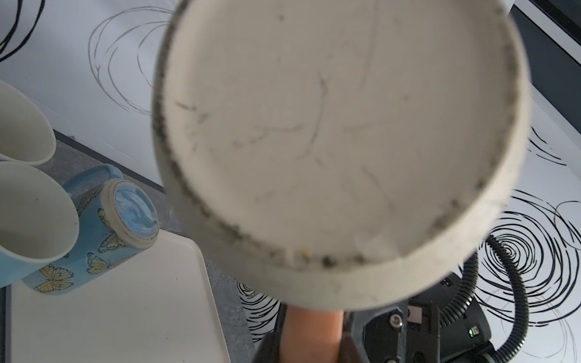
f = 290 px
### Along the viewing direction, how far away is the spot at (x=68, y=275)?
Looks like 32.5 centimetres.

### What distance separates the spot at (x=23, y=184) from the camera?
The spot at (x=23, y=184) sits about 26.7 centimetres away.

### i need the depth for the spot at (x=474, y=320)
The spot at (x=474, y=320) sits about 22.4 centimetres away.

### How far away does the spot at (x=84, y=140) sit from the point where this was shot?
Roughly 53.1 centimetres.

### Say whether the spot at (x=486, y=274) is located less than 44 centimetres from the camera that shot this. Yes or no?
no

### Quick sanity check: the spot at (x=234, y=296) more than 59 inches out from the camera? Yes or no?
no

